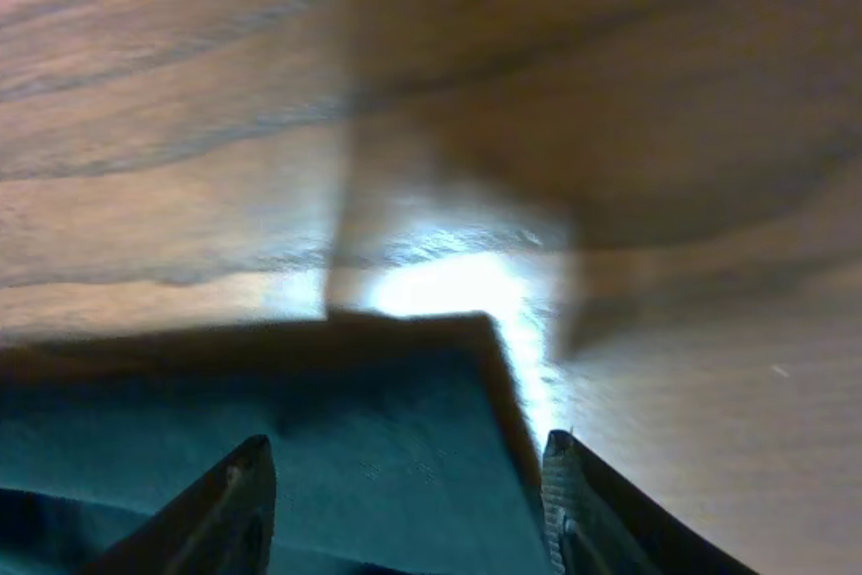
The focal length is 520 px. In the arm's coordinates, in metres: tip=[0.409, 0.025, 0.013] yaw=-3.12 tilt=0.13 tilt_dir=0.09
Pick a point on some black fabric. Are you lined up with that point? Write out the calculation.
Black fabric: pixel (404, 500)
Going straight down, the gripper lands at: (418, 400)
Error right in the picture ≈ -0.003 m
Error up in the picture ≈ -0.028 m
Picture right, in the arm's axes = (cos(yaw), sin(yaw)) = (cos(-3.12), sin(-3.12)) = (-1.000, -0.022)
Picture up, in the arm's axes = (-sin(yaw), cos(yaw)) = (0.022, -1.000)
Move = error right × picture right + error up × picture up = -0.003 × (-1.000, -0.022) + (-0.028) × (0.022, -1.000) = (0.002, 0.028) m
Target = tip + move = (0.409, 0.025) + (0.002, 0.028) = (0.411, 0.053) m
Distance to move = √(0.002² + 0.028²) = 0.028 m
Lined up (within 0.02 m)? 0.028 ≥ 0.02, so no
